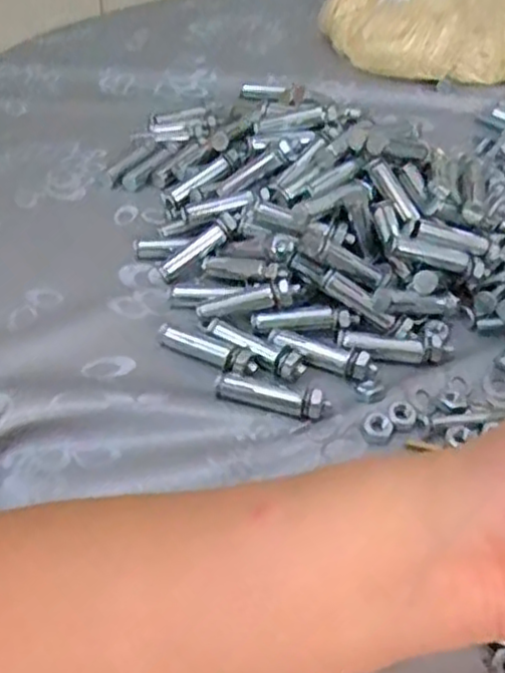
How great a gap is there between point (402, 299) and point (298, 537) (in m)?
0.19

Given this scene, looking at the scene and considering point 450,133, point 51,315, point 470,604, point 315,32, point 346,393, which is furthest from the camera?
point 315,32

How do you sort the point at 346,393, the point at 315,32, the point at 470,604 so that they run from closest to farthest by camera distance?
the point at 470,604 < the point at 346,393 < the point at 315,32

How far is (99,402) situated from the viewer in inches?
13.30

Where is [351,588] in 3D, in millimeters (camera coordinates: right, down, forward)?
(26, 67, 199)

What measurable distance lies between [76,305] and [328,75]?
322mm

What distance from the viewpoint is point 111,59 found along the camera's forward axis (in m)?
0.61

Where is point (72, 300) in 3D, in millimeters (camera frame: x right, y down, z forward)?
(-98, -20, 396)

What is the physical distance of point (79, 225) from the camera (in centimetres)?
44.6

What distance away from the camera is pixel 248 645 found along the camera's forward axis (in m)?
0.20

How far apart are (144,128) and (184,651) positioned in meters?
0.40

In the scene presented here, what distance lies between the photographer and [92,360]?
1.193ft

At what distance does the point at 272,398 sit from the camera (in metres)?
0.34

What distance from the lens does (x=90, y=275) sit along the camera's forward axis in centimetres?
41.0

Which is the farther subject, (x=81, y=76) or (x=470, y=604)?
(x=81, y=76)

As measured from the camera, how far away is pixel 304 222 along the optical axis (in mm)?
381

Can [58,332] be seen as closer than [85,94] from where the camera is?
Yes

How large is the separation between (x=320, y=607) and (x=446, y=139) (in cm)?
40.4

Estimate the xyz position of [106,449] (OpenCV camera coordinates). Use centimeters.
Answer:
(-6.5, 5.0, 32.9)

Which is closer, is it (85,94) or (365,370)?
(365,370)

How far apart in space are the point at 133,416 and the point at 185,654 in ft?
0.47

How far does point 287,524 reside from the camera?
0.21 meters

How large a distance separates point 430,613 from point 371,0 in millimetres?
540
